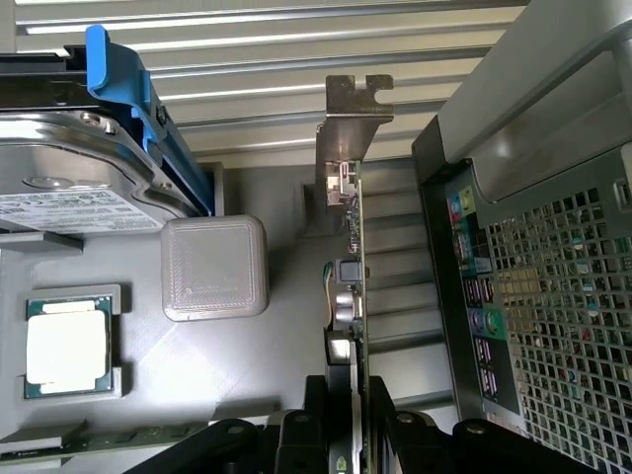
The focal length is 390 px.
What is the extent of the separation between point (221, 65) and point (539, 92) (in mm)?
213

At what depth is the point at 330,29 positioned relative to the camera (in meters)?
0.28

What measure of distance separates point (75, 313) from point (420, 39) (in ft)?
0.97

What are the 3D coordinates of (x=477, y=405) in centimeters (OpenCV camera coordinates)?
(9.9, 10.0, 23.5)

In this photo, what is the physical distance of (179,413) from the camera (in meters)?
0.23

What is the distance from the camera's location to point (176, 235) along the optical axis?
0.11 m

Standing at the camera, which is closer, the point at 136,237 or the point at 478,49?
the point at 136,237

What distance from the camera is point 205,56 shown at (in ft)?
0.90

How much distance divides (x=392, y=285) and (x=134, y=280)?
16.4 cm

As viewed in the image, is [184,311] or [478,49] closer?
[184,311]

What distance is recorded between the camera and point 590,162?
0.14m

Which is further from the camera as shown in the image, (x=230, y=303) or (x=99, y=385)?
(x=99, y=385)

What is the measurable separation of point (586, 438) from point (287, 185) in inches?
8.02

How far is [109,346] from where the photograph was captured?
223 millimetres

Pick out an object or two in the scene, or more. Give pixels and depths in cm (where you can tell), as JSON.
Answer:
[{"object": "hard drive", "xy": [69, 189], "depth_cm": 14.5}, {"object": "grey block", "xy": [214, 270], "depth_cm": 10.8}, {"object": "gpu", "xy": [355, 286], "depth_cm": 13.0}, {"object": "silver end bracket", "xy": [351, 118]}, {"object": "CPU", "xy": [68, 346], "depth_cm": 21.8}, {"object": "grey parts tray", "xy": [248, 375], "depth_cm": 23.9}]

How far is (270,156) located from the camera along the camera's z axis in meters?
0.27

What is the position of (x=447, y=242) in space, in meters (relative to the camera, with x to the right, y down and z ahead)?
(0.085, 0.000, 0.248)

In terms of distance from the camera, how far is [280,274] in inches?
9.88
